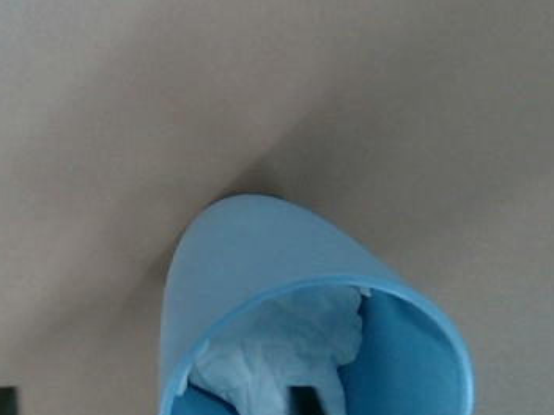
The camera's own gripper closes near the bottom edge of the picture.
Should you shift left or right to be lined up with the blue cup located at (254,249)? right
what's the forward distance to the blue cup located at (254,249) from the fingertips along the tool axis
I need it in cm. 0.9
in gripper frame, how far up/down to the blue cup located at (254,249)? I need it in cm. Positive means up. 4.3
